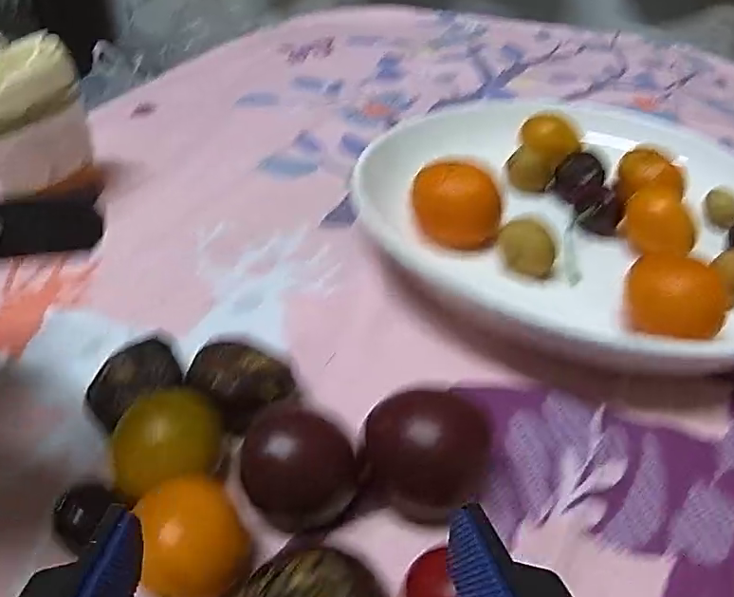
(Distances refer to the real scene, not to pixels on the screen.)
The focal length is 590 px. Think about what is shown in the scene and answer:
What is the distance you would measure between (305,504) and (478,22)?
648 mm

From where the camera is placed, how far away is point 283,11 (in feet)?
4.090

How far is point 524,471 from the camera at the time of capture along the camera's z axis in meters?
0.185

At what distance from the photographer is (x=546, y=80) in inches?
18.88

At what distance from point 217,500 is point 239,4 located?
1402 millimetres

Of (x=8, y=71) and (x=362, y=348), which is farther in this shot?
(x=8, y=71)

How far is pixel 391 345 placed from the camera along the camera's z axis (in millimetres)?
237

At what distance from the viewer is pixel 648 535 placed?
0.161 m

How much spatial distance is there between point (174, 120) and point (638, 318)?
1.333ft

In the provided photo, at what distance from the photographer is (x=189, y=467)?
168 millimetres

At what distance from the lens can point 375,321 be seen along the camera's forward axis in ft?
0.815

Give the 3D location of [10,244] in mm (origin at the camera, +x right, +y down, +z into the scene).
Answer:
(-89, -16, 128)

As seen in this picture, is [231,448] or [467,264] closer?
[231,448]

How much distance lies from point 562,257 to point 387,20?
0.515 m

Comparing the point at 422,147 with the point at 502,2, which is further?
the point at 502,2

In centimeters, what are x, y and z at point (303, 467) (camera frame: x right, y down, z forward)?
(-1.8, 4.8, 16.2)

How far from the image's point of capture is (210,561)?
0.461 feet
